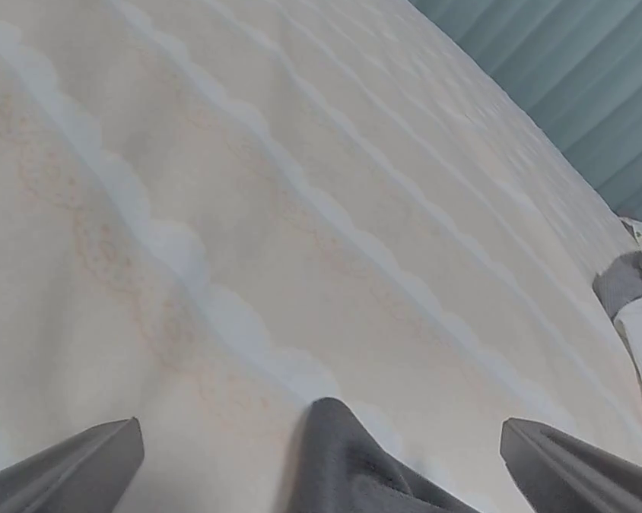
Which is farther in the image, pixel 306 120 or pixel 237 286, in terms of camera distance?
pixel 306 120

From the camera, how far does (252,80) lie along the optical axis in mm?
197

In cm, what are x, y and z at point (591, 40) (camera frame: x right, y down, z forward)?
(95.2, -74.6, 109.9)

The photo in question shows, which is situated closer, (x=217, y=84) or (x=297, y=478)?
(x=297, y=478)

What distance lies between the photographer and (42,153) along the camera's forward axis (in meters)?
0.103

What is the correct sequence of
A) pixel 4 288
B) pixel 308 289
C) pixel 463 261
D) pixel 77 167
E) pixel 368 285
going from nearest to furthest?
pixel 4 288 → pixel 77 167 → pixel 308 289 → pixel 368 285 → pixel 463 261

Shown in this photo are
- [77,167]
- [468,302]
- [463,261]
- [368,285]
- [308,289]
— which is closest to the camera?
[77,167]

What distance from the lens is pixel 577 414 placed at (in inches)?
8.07

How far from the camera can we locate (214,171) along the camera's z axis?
0.471 feet

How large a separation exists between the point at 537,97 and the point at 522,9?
0.325 metres

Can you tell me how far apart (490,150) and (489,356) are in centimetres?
29.6

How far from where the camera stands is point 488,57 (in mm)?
1277

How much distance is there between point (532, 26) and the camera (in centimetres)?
116.1

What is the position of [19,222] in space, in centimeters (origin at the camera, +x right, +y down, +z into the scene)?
(-8.0, -0.8, 8.9)

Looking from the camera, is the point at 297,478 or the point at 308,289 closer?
the point at 297,478

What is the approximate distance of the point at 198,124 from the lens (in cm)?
15.3

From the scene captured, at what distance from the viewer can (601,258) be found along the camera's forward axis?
50.0cm

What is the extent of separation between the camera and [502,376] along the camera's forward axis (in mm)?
180

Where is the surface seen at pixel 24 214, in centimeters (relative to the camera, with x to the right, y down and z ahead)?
(-8.0, -1.1, 9.1)

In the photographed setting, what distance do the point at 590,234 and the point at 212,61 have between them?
1.987 feet

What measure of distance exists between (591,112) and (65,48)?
1613 mm

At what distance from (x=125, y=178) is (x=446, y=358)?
0.143 m
